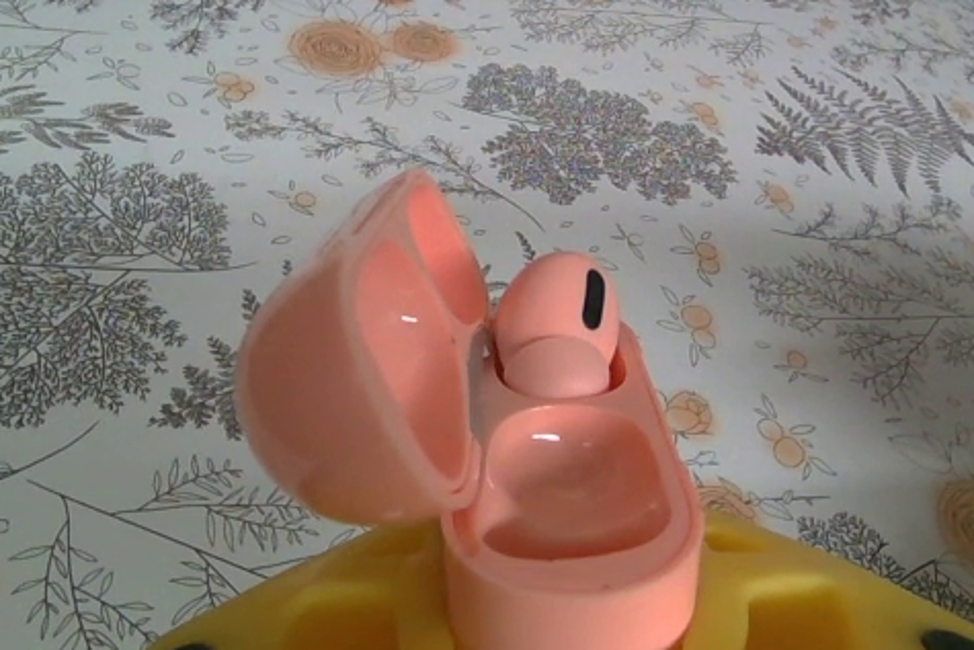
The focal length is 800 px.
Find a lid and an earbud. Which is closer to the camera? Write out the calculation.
Lid: at (363, 351), depth ≈ 6.3 cm
Earbud: at (558, 316), depth ≈ 8.9 cm
Compare the depths: 6.3 < 8.9
Answer: lid
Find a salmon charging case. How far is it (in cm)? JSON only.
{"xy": [382, 417], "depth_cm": 6.2}
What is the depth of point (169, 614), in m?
0.20
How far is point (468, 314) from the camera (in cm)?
9.4
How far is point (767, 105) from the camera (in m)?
0.42
